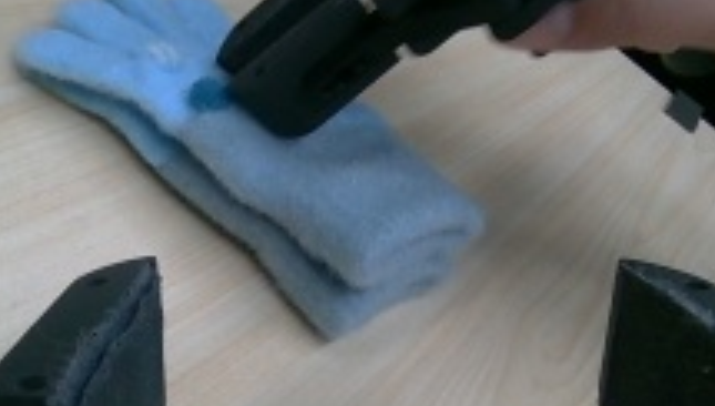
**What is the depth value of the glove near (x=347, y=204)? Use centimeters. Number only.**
18.3

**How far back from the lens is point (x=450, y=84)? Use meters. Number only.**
0.326

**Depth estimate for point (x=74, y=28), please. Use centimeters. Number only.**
21.1

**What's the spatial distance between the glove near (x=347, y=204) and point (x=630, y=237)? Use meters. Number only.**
0.175

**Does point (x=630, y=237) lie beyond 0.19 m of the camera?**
yes

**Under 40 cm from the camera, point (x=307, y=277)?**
yes

